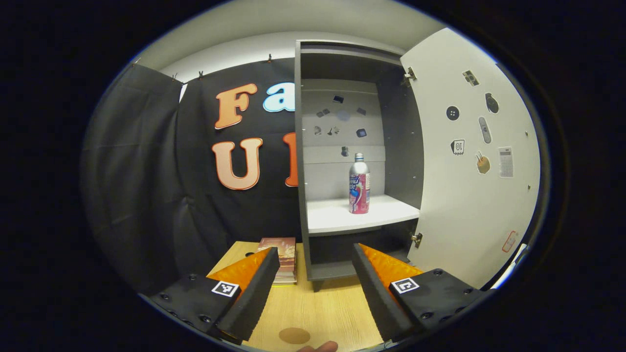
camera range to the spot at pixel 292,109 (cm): 80.1
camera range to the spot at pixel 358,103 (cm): 62.8
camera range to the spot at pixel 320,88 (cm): 61.0
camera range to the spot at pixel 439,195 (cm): 30.8
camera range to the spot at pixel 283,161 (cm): 81.2
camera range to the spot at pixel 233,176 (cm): 81.8
